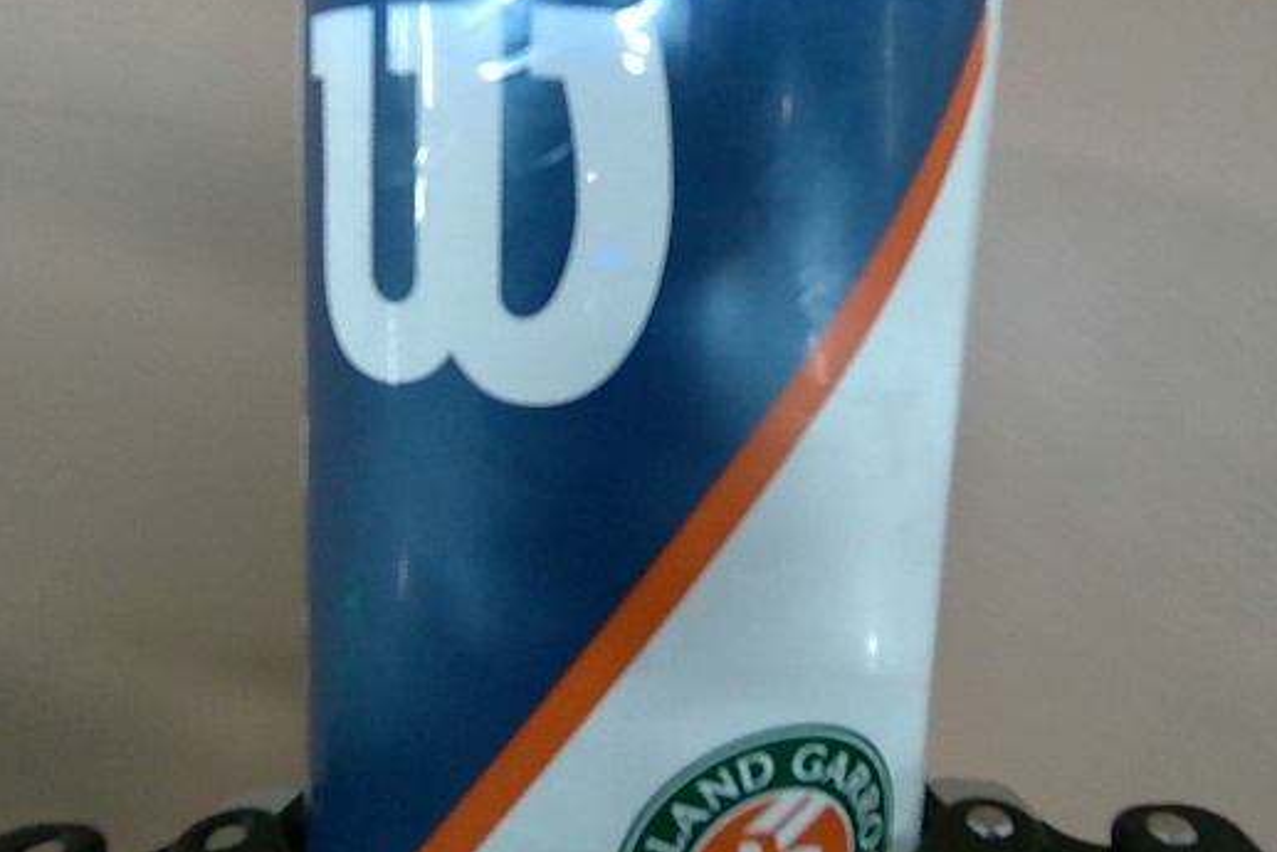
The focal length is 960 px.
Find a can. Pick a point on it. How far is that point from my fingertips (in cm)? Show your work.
Where the fingertips would meet: pixel (630, 712), depth ≈ 16.4 cm
Can: pixel (655, 28), depth ≈ 7.8 cm
Forward = object depth - fingertip depth = 7.8 - 16.4 = -8.6 cm
Right of the fingertips ≈ 0.8 cm
Down from the fingertips ≈ -8.7 cm
Distance = √(forward² + right² + down²) = √((-8.6)² + 0.8² + (-8.7)²) = 12.3 cm
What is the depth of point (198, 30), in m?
0.199
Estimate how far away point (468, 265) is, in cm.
8.2
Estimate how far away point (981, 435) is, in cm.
20.1
